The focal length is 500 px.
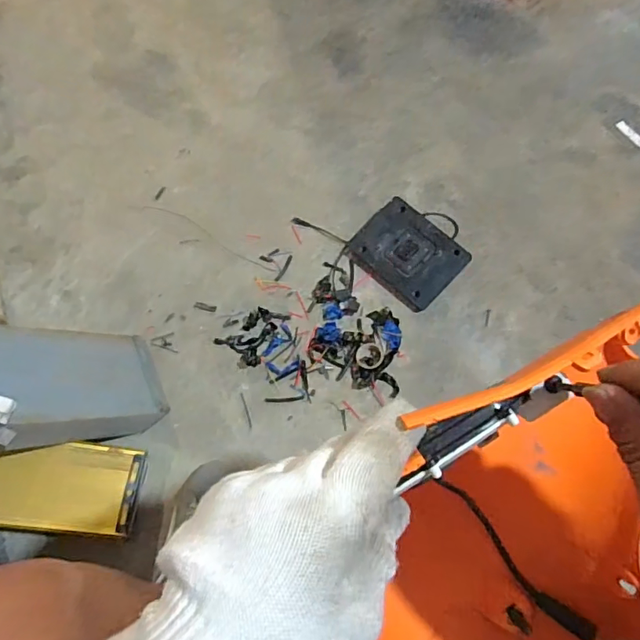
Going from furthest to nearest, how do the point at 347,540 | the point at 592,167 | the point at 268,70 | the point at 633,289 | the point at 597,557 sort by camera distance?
the point at 268,70 → the point at 592,167 → the point at 633,289 → the point at 597,557 → the point at 347,540

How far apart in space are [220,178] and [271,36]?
0.360 metres

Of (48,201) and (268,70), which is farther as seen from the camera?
(268,70)

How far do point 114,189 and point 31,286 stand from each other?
0.750 ft

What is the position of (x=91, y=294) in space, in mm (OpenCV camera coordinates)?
(-394, -45, 870)

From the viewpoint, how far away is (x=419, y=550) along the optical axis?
320 millimetres

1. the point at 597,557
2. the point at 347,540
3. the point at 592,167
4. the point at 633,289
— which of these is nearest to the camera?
the point at 347,540

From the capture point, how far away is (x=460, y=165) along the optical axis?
936 millimetres

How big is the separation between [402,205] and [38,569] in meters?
0.735

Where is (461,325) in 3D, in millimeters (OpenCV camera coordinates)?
(238, 8, 834)

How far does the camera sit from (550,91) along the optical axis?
971 mm

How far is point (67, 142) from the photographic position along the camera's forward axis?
974mm

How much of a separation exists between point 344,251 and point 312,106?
1.095ft

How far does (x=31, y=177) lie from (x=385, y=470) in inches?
38.80

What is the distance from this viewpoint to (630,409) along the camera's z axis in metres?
0.196

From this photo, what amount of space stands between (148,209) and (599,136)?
88.1 cm

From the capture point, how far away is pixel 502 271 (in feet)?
2.845

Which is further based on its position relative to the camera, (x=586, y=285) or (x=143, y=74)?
(x=143, y=74)

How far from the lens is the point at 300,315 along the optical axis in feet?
2.781

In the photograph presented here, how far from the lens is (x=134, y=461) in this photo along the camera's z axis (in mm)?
712

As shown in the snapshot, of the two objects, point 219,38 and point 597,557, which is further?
point 219,38

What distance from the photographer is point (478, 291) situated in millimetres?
859

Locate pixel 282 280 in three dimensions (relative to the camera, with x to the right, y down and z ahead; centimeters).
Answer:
(-6.4, -7.0, 87.0)
